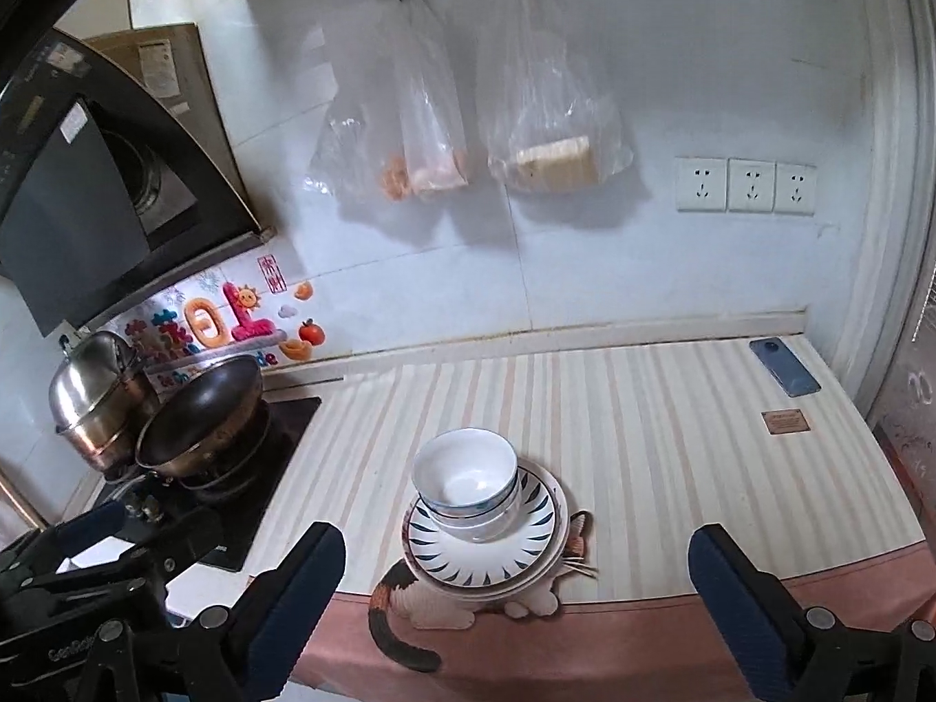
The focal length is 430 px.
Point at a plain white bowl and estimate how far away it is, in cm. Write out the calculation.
Position in the image: (462, 473)
Edge pixels: (412, 479), (517, 466)
Span in pixels = √((517 - 412)² + (479 - 466)²) = 106 px
Real span ≈ 11.7 cm
Depth = focal length · real span / span in pixels = 430 · 11.7 / 106 = 47.5 cm
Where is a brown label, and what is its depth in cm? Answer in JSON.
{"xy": [780, 420], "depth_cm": 56.8}
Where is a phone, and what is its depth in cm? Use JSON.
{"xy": [776, 356], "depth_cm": 66.7}
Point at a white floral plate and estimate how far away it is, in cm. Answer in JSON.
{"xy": [501, 567], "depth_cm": 46.1}
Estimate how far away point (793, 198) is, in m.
0.544
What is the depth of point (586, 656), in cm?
38.9
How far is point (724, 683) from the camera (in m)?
0.385
